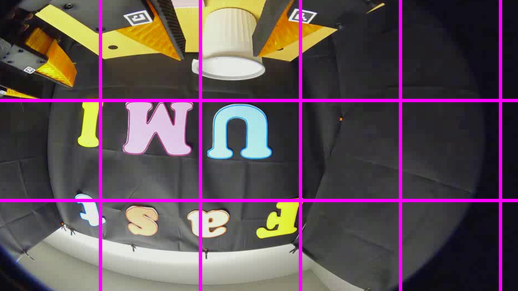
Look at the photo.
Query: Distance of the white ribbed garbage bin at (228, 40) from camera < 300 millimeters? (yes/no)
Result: no
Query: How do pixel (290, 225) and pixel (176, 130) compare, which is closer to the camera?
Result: pixel (176, 130)
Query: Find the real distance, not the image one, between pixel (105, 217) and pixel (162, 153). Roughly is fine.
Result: 755 millimeters
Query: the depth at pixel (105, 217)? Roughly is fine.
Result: 769 millimeters
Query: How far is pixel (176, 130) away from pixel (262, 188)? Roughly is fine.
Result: 607 millimeters
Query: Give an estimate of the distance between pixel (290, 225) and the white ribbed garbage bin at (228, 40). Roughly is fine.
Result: 1241 millimeters
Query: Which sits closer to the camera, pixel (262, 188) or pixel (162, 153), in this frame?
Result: pixel (162, 153)
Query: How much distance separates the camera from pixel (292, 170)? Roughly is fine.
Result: 1022 millimeters
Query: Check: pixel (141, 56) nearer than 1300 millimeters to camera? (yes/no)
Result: yes
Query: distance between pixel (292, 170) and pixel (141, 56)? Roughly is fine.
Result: 1146 millimeters
